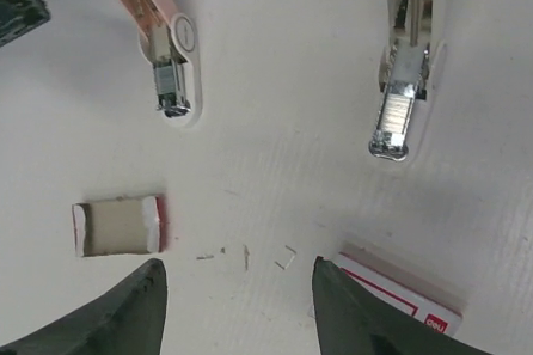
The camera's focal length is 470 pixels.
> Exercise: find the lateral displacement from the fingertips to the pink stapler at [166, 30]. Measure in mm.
Approximately 45 millimetres left.
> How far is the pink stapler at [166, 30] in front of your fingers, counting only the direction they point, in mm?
176 millimetres forward.
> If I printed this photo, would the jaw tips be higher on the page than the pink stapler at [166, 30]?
No.
